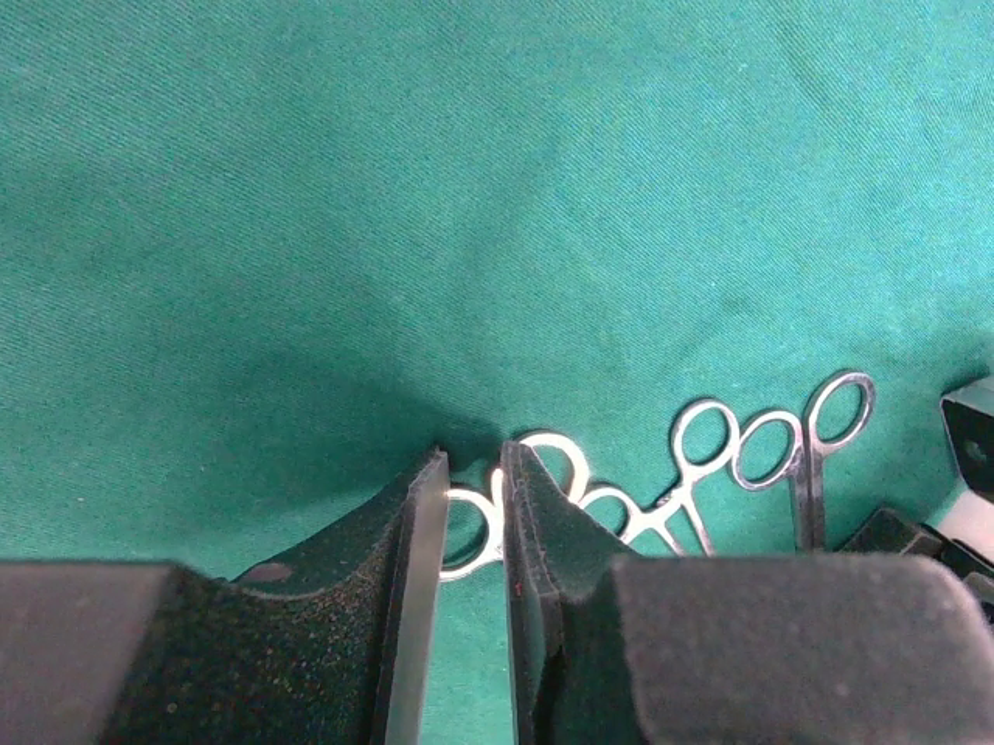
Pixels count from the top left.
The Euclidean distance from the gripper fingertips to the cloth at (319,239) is 6.3 cm.
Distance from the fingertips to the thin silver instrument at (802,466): 11.1 cm.
